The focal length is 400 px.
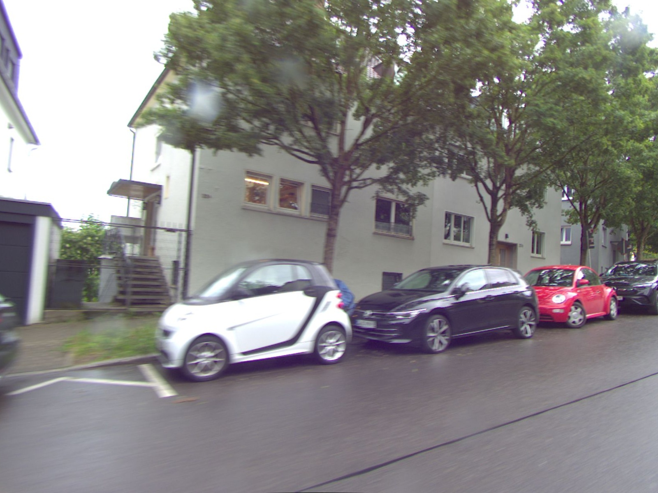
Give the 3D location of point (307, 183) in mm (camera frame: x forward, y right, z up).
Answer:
(13148, -698, 1968)

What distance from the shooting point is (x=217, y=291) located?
5.63 metres

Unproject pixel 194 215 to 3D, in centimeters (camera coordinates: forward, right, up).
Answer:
(1095, -368, 80)

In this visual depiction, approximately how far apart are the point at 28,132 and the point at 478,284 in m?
20.8

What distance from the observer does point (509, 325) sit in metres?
8.16

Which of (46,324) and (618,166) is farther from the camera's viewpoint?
(618,166)

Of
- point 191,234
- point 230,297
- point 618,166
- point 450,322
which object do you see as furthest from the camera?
point 618,166

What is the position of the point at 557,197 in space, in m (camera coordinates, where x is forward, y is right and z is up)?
(23.10, 12.82, 2.66)

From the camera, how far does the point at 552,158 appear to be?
40.5 ft

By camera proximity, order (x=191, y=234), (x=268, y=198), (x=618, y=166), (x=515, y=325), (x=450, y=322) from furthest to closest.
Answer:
(x=618, y=166) > (x=268, y=198) > (x=191, y=234) > (x=515, y=325) > (x=450, y=322)

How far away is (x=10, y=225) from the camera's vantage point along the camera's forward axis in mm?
8892

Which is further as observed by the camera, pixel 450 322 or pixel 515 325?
pixel 515 325

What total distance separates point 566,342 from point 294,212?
8055mm

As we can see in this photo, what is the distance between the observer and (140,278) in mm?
12454

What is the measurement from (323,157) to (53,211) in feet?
24.3

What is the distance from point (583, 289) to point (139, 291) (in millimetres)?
12162

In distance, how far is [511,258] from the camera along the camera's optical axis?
20.4 metres

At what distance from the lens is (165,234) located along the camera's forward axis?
13.1 metres

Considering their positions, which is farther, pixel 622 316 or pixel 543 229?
pixel 543 229

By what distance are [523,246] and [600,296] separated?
33.6 ft

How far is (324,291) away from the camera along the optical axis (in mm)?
5971

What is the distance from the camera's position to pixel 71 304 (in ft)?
31.3

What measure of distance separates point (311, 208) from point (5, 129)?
40.8 feet
